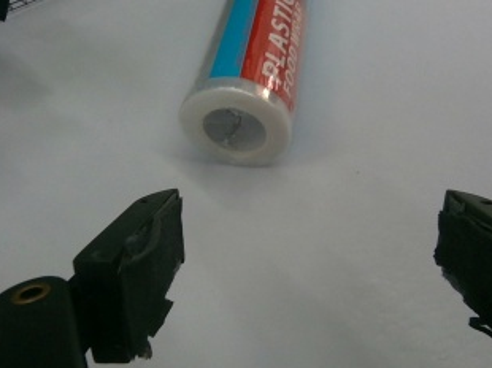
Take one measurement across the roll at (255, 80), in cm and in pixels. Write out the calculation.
Actual span ~ 5.1 cm
Edges: (202, 73), (297, 86)
Span in pixels = sqrt((297 - 202)**2 + (86 - 73)**2) = 96 px
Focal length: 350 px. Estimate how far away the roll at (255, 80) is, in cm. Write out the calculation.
Distance from the camera = focal length * actual span / span in pixels = 350 * 5.1 / 96 = 18.6 cm
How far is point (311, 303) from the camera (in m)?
0.17
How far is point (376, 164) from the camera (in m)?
0.21
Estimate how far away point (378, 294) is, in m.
0.17
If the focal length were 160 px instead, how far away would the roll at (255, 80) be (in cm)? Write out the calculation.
Distance from the camera = focal length * actual span / span in pixels = 160 * 5.1 / 96 = 8.5 cm
